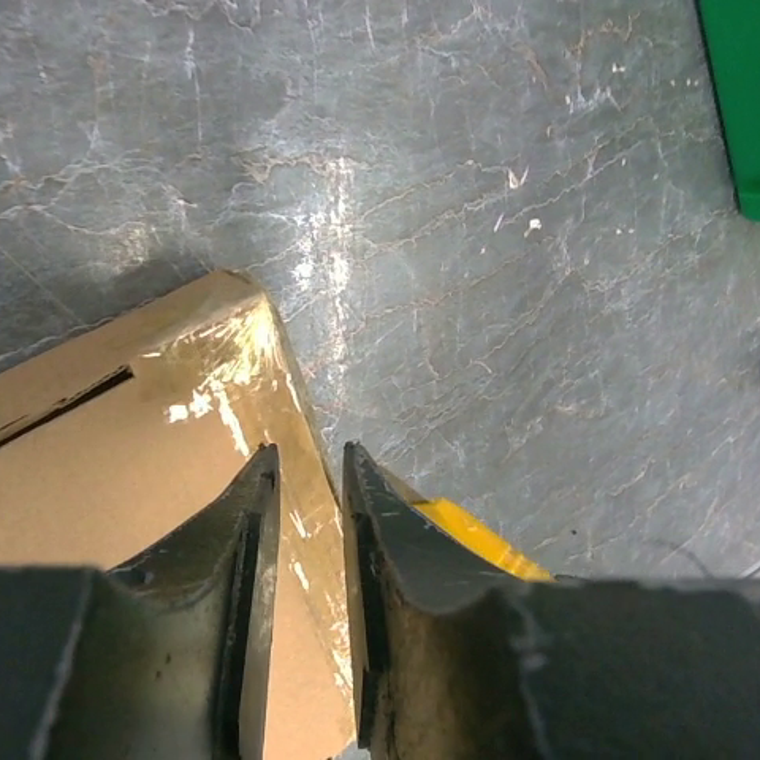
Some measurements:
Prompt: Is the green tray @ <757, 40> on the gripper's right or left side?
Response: right

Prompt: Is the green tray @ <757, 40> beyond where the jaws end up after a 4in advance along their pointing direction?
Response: yes

